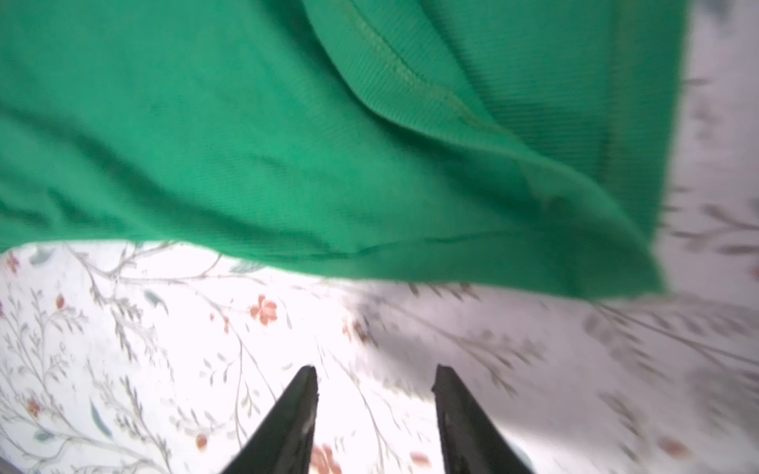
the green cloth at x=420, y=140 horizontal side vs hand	Right.
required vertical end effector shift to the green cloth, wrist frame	Up 7.2 centimeters.
